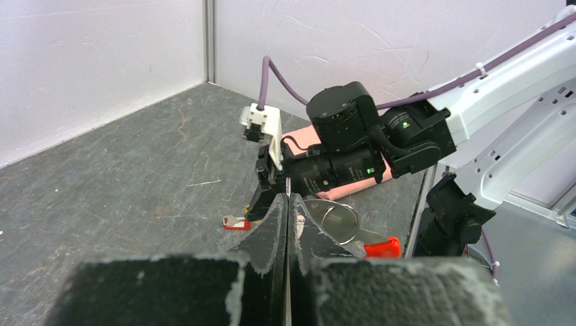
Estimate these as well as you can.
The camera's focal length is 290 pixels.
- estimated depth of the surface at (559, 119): 0.35 m
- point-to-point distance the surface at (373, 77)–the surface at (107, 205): 0.64 m
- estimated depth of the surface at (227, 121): 0.77 m
